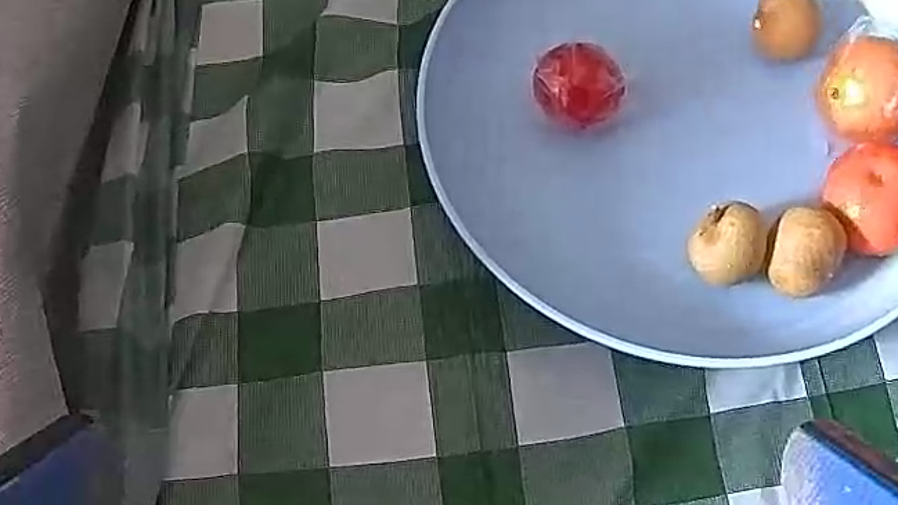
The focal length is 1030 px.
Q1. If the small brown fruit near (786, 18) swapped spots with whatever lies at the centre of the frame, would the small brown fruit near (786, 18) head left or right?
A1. left

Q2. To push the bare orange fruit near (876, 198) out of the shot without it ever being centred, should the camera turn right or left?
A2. left

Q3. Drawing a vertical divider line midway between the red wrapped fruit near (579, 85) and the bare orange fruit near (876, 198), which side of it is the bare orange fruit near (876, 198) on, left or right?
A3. right

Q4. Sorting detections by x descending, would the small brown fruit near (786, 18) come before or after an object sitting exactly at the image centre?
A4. before

